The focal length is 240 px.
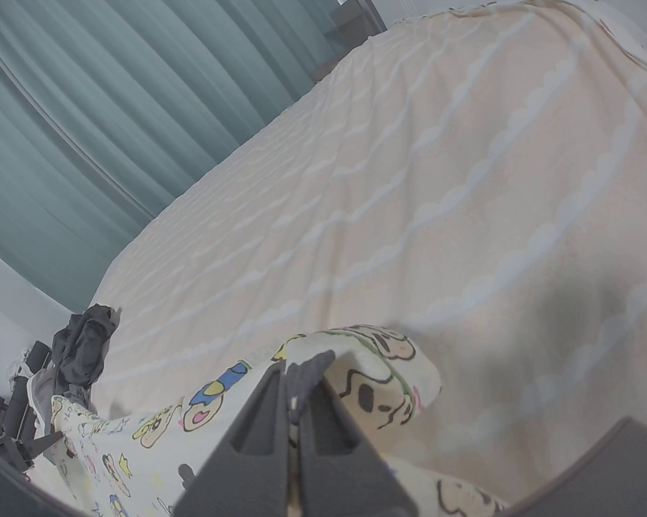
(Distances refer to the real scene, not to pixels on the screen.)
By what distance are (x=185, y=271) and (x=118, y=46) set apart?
136.4cm

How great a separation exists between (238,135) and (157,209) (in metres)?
0.74

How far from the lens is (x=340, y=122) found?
0.40 meters

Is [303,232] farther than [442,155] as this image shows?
Yes

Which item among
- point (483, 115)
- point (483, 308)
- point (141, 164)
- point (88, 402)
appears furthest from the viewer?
point (141, 164)

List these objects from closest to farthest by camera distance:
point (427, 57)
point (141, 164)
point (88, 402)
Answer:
point (427, 57)
point (88, 402)
point (141, 164)

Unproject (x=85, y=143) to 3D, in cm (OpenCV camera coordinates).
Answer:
(-139.2, -66.5, 90.3)

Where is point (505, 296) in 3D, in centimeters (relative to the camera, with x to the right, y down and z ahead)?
(11.9, 2.6, 14.0)

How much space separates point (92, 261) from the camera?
1395mm

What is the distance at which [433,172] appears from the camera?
0.21 metres

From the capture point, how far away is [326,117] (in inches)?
18.25

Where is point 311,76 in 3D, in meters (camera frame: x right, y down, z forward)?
(-0.040, -1.035, 1.159)

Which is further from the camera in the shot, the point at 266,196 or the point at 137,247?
the point at 137,247

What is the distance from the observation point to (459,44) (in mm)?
208

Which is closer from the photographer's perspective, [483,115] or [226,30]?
[483,115]

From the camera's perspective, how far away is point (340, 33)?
91.2cm

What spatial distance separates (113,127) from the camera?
931mm

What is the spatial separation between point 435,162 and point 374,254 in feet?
0.35

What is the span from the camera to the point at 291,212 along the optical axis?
1.144ft

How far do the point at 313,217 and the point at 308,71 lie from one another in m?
1.30

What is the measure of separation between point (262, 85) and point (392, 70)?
1113mm

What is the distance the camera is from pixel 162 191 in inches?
50.59

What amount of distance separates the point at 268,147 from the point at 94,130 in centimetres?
123.8
